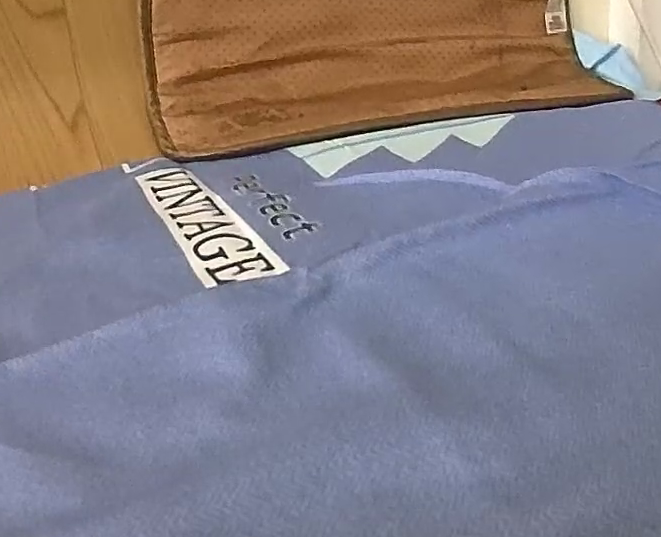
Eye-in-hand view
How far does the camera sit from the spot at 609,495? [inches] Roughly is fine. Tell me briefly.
Maybe 7 inches.
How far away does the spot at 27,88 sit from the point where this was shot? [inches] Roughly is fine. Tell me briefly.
I'd say 19 inches.
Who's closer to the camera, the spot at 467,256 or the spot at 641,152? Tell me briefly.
The spot at 467,256 is nearer.
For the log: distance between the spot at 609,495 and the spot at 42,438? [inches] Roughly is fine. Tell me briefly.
roughly 7 inches
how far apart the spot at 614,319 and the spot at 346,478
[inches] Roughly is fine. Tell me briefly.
Straight line: 5 inches.
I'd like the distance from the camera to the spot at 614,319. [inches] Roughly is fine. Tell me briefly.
10 inches.
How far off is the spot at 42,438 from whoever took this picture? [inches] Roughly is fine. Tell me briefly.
8 inches from the camera.
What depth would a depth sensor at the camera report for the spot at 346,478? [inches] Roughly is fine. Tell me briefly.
Looks like 8 inches.
